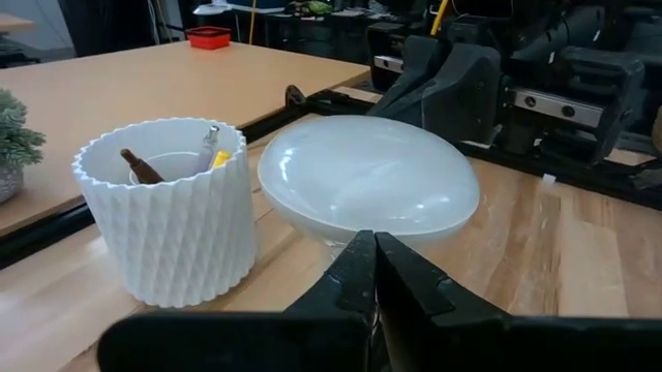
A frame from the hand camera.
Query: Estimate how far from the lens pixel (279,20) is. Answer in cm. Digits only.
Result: 206.6
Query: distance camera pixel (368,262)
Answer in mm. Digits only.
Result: 80
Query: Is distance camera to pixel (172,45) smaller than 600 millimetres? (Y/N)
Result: N.
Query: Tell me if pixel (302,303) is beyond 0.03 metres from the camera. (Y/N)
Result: Y.
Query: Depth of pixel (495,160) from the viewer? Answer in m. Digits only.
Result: 0.502
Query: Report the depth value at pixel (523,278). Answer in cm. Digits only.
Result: 31.9
